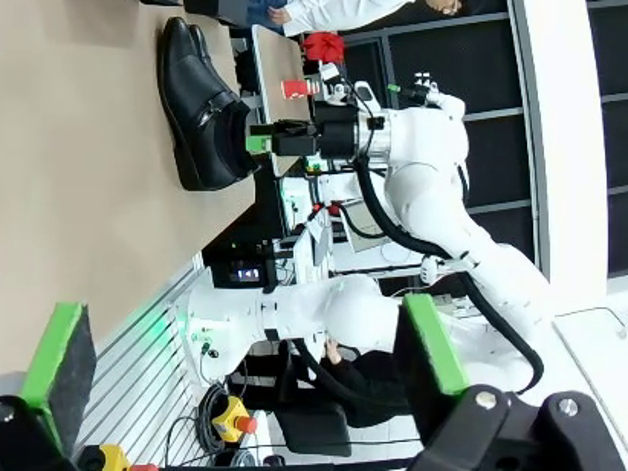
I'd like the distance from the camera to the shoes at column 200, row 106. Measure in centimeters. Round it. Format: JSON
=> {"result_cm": 81}
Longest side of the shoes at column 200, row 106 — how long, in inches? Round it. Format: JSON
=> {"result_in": 11}
